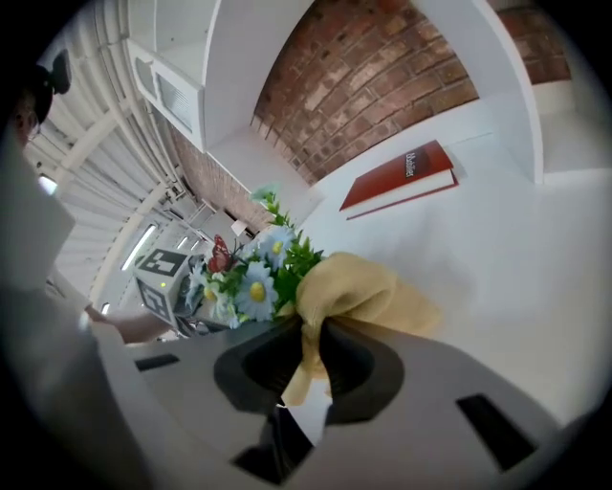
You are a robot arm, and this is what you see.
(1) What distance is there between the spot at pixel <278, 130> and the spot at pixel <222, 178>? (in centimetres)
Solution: 112.5
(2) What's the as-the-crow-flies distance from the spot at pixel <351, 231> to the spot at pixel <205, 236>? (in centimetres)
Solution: 253.8
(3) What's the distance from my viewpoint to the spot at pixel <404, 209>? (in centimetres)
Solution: 24.0
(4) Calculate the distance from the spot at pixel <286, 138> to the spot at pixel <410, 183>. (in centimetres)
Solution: 62.9
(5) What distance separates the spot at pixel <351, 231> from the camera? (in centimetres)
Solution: 32.3
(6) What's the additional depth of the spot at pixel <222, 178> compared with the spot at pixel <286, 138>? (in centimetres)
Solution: 75.0
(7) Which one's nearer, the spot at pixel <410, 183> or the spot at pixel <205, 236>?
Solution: spot at pixel <410, 183>
